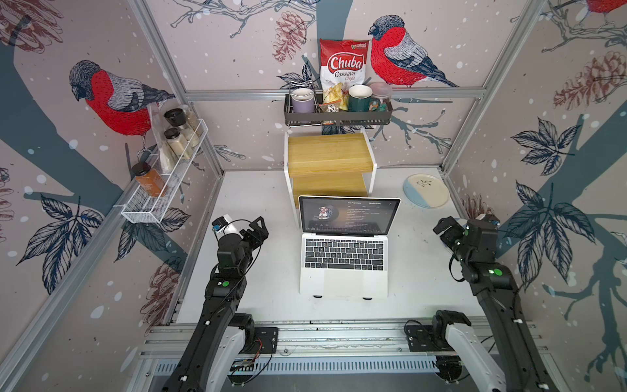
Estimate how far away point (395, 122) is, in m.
1.11
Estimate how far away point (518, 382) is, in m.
0.40
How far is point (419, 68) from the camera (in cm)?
90.8
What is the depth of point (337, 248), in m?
0.84
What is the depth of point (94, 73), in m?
0.60
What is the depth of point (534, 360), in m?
0.41
